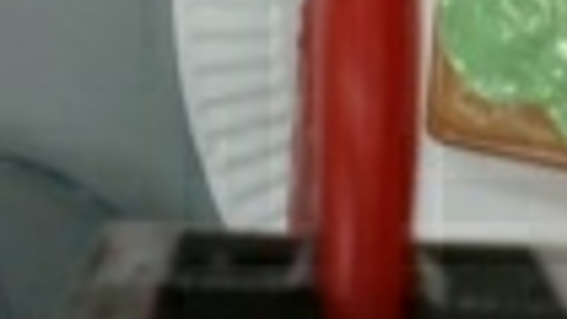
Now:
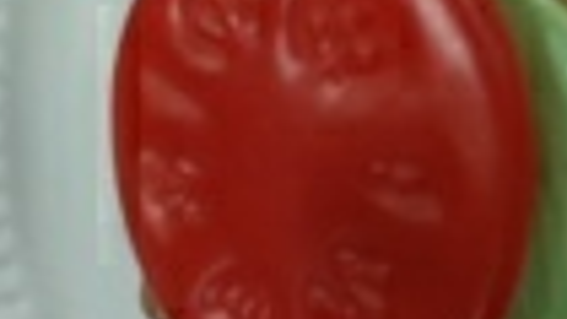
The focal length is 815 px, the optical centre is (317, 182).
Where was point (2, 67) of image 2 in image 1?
out of view
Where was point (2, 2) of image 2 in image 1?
out of view
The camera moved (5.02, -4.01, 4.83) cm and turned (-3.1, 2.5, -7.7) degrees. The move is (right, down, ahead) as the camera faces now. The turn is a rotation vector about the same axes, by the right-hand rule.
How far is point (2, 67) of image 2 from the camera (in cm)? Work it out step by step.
In image 1: out of view, so can't triangulate
Depth ~ 16.2 cm
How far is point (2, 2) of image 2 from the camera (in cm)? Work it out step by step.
In image 1: out of view, so can't triangulate
Depth ~ 15.6 cm
